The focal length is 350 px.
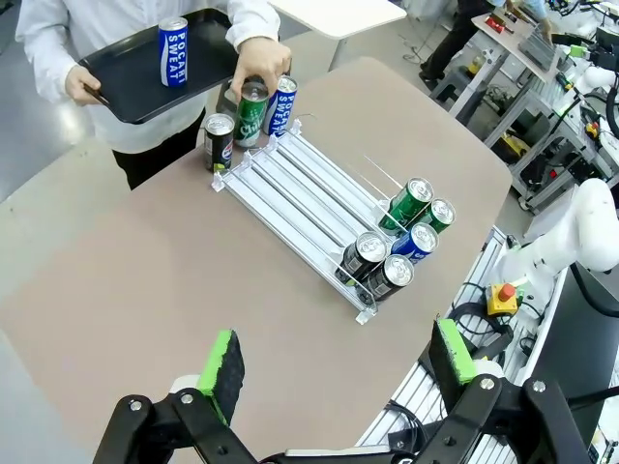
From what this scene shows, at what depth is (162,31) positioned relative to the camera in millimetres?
491

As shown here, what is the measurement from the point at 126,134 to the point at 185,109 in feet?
0.56

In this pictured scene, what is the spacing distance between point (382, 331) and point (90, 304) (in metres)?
0.51

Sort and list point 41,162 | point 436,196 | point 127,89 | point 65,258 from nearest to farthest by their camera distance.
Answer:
point 65,258 → point 127,89 → point 436,196 → point 41,162

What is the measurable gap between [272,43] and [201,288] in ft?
1.43

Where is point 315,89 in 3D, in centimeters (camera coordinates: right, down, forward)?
(1.7, -37.5, 84.5)

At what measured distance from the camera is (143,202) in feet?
1.95

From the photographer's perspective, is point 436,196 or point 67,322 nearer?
point 67,322

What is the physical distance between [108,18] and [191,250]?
493mm

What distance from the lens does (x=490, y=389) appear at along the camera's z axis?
91mm

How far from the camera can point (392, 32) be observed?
2.71 metres

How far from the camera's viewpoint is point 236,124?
635mm

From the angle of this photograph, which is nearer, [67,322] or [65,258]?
[67,322]

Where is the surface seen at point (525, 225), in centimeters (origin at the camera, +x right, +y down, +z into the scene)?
(153.6, -7.3, 216.0)

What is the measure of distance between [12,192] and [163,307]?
154.3 centimetres

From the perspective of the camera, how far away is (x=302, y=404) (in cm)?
51.5

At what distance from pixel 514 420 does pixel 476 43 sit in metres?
3.18

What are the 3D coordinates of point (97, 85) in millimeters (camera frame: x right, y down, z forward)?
(-366, -260, 490)

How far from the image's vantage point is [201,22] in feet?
2.29

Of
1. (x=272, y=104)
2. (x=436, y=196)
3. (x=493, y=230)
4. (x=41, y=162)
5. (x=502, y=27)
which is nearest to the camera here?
(x=272, y=104)

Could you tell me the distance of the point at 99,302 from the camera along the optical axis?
0.50 meters

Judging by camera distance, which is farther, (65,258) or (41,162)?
(41,162)

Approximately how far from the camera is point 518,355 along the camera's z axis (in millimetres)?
807
